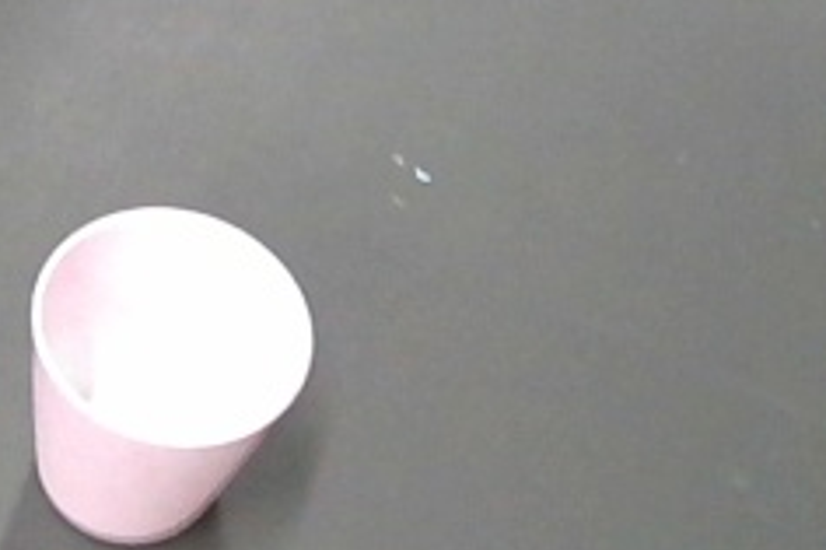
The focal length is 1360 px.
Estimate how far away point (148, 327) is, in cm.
40.6
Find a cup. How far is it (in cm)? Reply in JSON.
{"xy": [169, 380], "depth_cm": 41.4}
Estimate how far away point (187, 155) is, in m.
0.521
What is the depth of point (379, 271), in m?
0.511
